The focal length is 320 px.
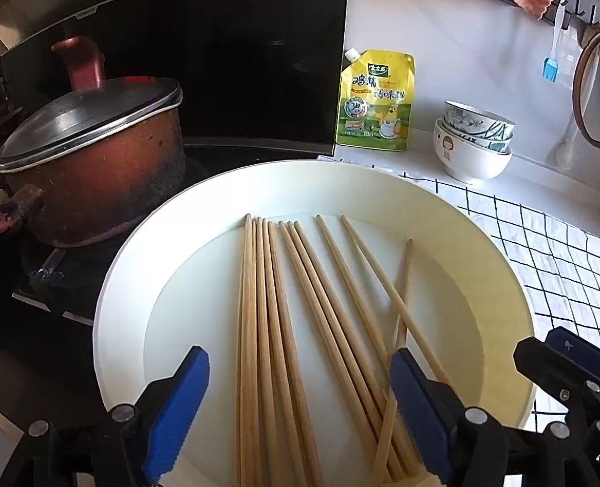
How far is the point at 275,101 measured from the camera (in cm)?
44.8

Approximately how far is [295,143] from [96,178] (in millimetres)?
345

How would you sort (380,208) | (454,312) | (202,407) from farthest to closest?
(380,208)
(454,312)
(202,407)

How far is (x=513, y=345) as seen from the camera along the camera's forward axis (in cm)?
17.1

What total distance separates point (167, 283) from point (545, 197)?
2.087 feet

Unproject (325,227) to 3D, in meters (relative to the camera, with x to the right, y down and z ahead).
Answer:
(0.024, -0.016, 0.296)

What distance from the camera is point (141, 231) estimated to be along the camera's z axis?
0.208 meters

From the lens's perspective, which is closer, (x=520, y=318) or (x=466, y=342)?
(x=520, y=318)

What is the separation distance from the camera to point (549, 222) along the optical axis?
1.198 ft

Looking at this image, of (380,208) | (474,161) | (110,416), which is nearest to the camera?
(110,416)

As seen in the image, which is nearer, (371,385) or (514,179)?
(371,385)

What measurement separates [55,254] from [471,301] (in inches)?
14.35

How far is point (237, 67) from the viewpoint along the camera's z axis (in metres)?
0.418

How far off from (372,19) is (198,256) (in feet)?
1.474

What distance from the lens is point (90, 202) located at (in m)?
0.198

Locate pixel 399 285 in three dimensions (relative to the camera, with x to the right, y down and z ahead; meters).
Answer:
(0.083, 0.034, 0.252)

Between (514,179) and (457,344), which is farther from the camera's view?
(514,179)

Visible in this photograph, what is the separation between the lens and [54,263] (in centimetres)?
21.5

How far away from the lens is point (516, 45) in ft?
1.190

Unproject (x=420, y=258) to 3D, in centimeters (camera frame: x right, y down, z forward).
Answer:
(11.2, 1.3, 27.5)

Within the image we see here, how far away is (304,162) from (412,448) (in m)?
0.246

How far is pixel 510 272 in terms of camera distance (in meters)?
0.194

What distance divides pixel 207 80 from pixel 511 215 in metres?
0.498
